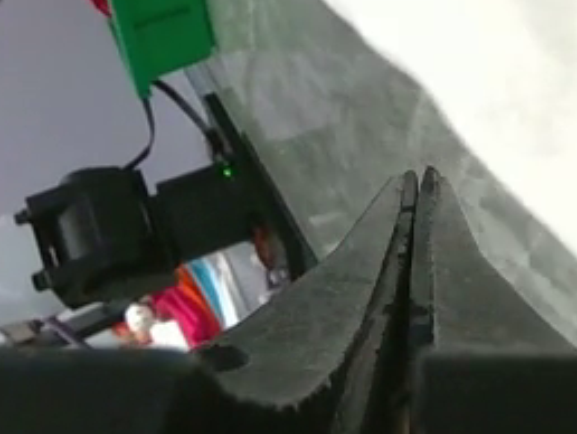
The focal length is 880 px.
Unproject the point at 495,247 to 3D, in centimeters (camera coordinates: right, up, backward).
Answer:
(6.2, -1.0, -26.3)

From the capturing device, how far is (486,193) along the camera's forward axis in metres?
0.255

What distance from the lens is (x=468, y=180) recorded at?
264mm

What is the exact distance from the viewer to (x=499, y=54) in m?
0.162

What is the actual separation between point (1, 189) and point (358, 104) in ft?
2.206

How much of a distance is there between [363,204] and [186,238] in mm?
268

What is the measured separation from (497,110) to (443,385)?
146mm

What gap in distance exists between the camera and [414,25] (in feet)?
0.642

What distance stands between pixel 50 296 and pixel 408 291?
21.57 inches

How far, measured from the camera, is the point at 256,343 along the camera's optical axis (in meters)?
0.083

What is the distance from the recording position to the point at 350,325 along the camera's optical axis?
0.087 m

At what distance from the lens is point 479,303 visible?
90 millimetres

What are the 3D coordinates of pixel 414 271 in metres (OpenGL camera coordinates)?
(0.014, -0.006, -0.101)

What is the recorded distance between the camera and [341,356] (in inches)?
3.06

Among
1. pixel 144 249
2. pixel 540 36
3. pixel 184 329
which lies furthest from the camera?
pixel 184 329

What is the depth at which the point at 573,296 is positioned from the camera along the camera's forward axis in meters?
0.223

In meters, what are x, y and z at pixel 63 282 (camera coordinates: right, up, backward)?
(-0.141, -0.040, -0.609)

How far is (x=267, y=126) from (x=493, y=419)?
52.9cm

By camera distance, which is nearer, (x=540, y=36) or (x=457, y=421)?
(x=457, y=421)

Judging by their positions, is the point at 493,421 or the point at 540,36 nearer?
the point at 493,421

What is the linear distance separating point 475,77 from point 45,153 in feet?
2.670

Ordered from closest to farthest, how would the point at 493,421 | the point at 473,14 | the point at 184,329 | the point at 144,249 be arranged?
1. the point at 493,421
2. the point at 473,14
3. the point at 144,249
4. the point at 184,329

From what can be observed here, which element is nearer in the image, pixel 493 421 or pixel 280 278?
pixel 493 421
